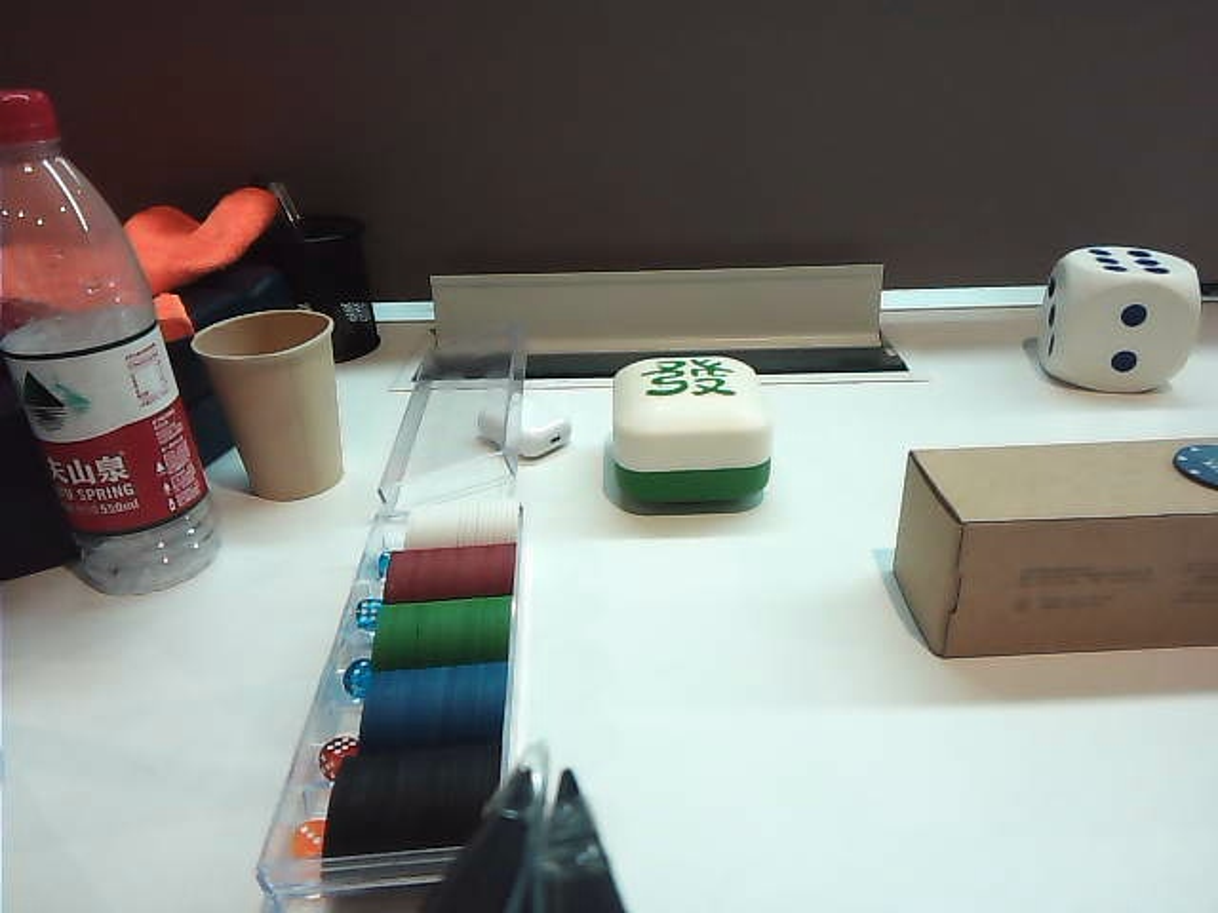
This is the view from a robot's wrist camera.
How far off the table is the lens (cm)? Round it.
Approximately 25 centimeters
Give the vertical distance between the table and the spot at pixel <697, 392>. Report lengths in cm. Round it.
Approximately 6 centimeters
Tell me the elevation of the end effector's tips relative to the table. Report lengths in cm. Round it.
Approximately 18 centimeters
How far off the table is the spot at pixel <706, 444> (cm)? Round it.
Approximately 4 centimeters
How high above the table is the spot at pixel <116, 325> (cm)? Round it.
Approximately 13 centimeters
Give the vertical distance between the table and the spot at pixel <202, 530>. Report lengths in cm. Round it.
Approximately 2 centimeters
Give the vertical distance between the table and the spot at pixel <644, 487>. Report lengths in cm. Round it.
Approximately 2 centimeters
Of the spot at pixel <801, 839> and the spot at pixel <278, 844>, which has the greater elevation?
The spot at pixel <278, 844>
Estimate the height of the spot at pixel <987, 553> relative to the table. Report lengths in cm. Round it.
Approximately 5 centimeters
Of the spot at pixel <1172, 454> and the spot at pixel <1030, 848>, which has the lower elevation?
The spot at pixel <1030, 848>
